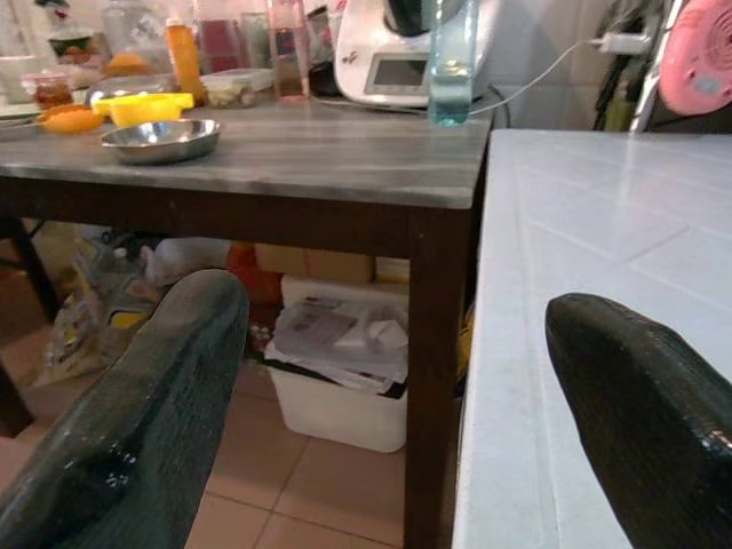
For this image, determine the depth of the yellow dish at column 143, row 106. Report lengths in m. Just the number. Answer: 0.672
Can you tell how far the point at column 65, row 50 is from the camera in m? Just the number. Answer: 1.127
What's the spatial distance between the yellow dish at column 143, row 106 and the point at column 641, row 24 in m? Just the number. Answer: 0.803
What's the z-distance of the point at column 74, row 62 from the camera in m? Just the number. Answer: 1.142
Who's farther from the camera here, the point at column 7, row 72 or the point at column 628, row 97? Answer: point at column 7, row 72
how far away is the point at column 641, row 24 from the camera in this shot
Report lengths in m. Just the number. Answer: 0.760
